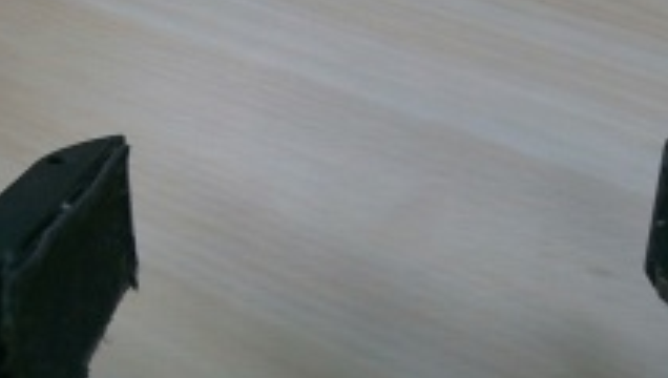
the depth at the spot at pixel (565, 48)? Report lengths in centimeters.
14.9 centimeters
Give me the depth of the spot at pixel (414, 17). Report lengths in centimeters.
15.9 centimeters
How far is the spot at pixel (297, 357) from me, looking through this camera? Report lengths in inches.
5.0 inches
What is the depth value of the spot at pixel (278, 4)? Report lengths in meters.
0.166 meters
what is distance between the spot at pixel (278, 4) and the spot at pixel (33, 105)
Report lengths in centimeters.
6.4 centimeters
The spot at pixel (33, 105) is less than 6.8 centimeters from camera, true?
No
